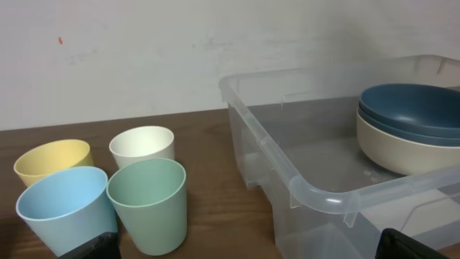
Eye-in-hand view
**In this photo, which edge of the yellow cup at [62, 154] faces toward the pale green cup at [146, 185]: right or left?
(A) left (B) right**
B

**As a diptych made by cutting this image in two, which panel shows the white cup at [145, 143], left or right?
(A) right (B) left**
B

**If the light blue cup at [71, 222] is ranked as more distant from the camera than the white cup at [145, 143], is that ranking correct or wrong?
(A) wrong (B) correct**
A

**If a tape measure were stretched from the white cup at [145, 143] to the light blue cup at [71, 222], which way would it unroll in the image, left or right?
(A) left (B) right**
A

